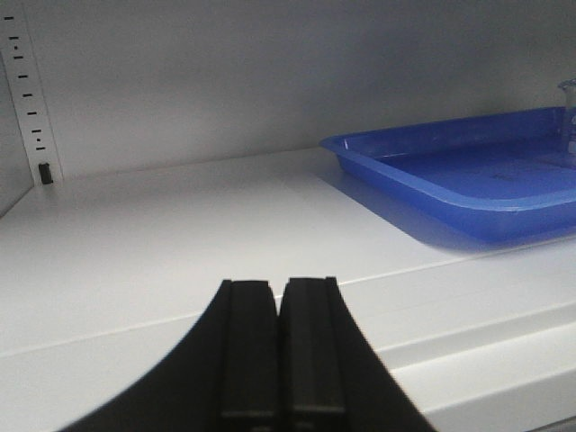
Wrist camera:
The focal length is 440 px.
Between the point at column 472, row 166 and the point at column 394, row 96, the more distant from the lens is the point at column 394, row 96.
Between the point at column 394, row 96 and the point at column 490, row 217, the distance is 39 cm.
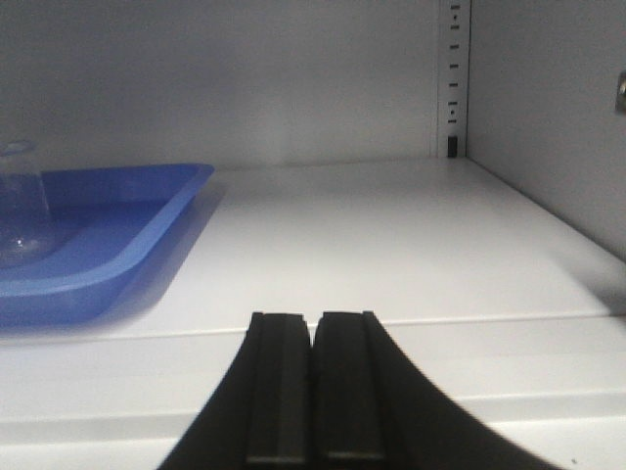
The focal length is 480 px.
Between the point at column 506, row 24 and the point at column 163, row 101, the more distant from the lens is the point at column 163, row 101.
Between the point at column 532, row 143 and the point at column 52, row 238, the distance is 38 cm.
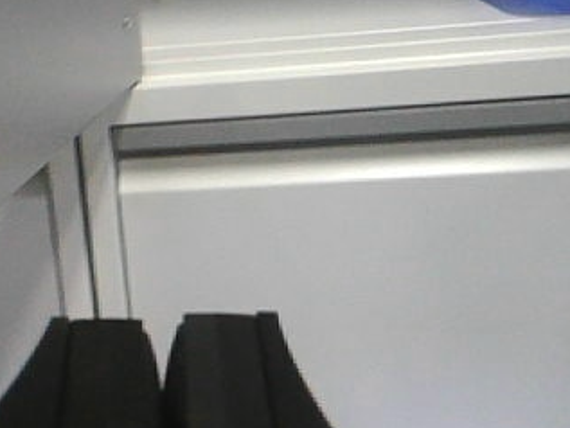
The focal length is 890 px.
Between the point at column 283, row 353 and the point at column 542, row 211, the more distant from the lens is the point at column 542, row 211.
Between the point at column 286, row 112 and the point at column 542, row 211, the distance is 17 cm.
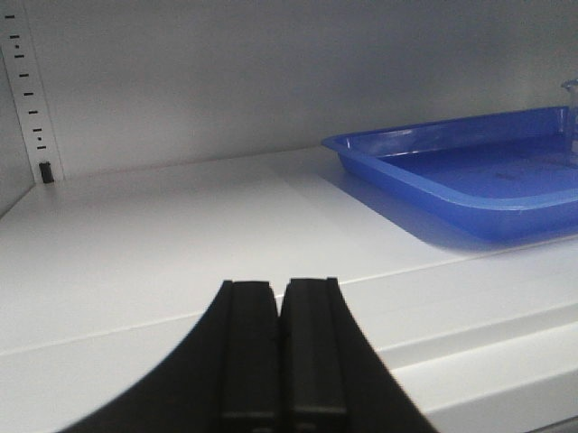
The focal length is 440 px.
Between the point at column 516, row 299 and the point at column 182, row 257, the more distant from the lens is the point at column 182, row 257.
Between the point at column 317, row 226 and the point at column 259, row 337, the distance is 22 cm.
